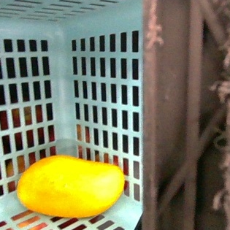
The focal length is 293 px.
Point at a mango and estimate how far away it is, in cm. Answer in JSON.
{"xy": [70, 187], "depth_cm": 29.1}
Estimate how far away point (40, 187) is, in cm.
29.1
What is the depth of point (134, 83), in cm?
28.2
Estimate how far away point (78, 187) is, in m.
0.29
